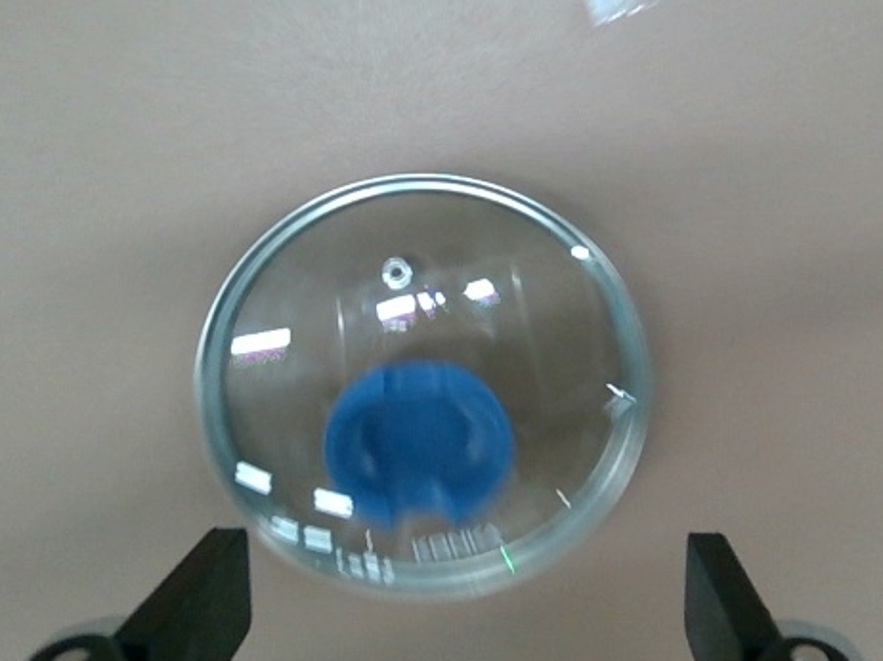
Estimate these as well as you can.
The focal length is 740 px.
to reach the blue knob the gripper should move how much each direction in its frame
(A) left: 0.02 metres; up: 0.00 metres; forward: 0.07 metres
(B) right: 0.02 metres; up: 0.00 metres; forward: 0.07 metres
A

